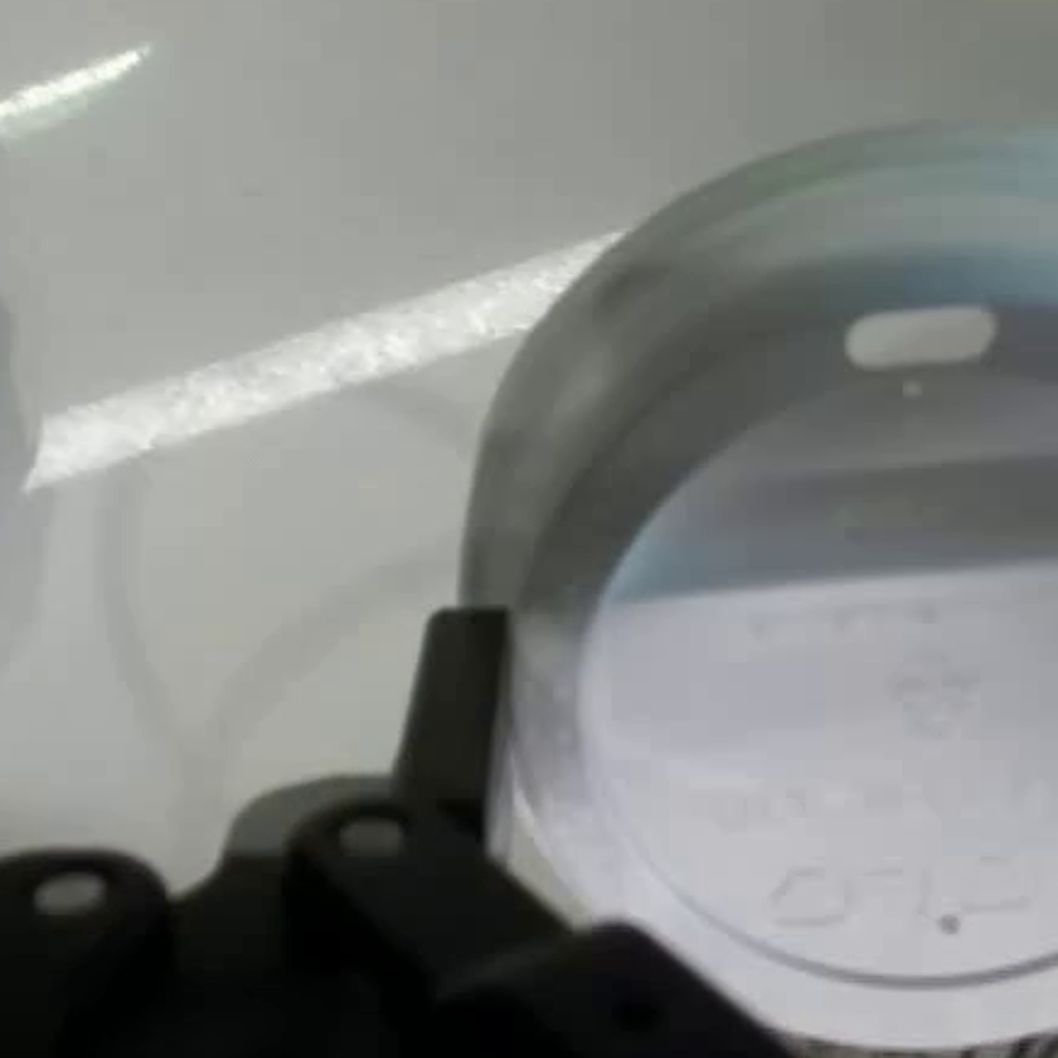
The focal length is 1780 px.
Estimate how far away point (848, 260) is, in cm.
14.3
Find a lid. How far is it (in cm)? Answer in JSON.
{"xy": [933, 542], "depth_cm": 14.5}
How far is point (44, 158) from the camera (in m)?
0.295
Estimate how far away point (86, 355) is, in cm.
30.8
